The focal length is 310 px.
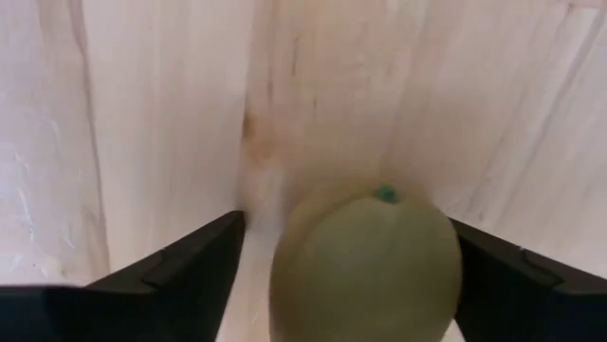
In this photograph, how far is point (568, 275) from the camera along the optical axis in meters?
0.062

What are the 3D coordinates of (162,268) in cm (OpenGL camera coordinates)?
(-3.1, -2.0, -6.5)

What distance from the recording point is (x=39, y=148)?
97 millimetres

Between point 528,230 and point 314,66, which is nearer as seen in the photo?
point 314,66

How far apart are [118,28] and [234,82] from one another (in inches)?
1.34

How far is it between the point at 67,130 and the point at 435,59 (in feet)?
0.374

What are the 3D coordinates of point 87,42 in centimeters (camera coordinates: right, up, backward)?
(-6.1, 3.7, -8.5)

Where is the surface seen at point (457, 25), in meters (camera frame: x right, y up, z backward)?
(0.042, 0.041, -0.085)

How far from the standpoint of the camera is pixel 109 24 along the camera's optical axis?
8.3 cm

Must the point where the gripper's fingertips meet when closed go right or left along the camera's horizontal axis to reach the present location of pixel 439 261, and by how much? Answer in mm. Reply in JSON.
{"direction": "right", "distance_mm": 23}

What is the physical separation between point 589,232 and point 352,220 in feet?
0.340

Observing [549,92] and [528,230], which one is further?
[528,230]

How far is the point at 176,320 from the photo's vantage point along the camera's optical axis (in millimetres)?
63

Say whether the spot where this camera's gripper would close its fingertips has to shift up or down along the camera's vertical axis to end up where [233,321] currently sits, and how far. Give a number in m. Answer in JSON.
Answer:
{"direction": "down", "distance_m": 0.043}

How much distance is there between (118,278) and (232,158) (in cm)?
4.8

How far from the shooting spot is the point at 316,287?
0.243 ft

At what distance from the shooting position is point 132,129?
0.312 feet

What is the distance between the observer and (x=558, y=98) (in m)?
0.094

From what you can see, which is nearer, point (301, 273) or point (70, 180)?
point (301, 273)

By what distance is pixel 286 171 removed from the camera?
102mm

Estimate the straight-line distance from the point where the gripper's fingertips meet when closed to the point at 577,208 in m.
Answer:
0.088

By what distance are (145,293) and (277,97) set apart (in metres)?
0.061

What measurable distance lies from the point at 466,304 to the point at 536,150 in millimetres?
57

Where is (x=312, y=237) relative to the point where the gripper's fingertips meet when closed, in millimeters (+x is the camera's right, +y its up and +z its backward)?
(-9, 3, 34)

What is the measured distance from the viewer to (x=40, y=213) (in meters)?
0.107
